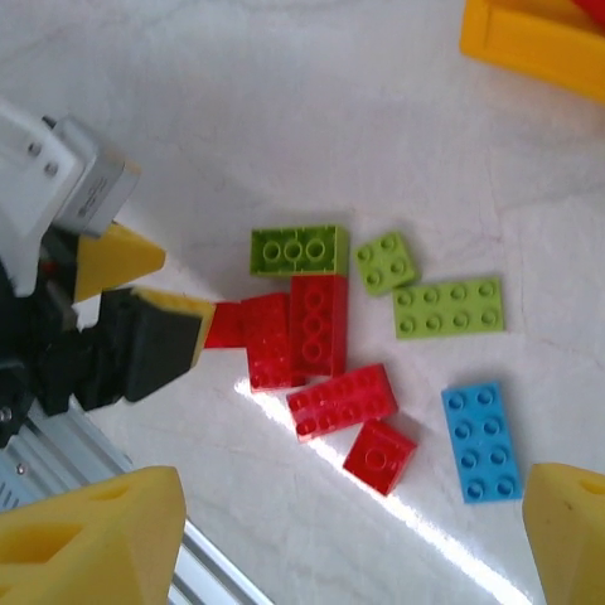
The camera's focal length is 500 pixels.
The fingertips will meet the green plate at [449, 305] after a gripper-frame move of 2 in to the right, 2 in down and 8 in forward.
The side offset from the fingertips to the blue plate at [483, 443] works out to 3 in to the right.
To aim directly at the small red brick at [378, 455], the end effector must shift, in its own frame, down.
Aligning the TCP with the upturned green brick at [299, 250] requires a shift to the left.
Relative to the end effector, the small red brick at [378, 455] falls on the right.
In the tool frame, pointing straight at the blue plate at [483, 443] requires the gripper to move down.
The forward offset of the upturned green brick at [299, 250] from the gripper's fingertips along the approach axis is 10 in.
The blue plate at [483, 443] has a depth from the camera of 11 in.
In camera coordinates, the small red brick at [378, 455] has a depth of 11 in.
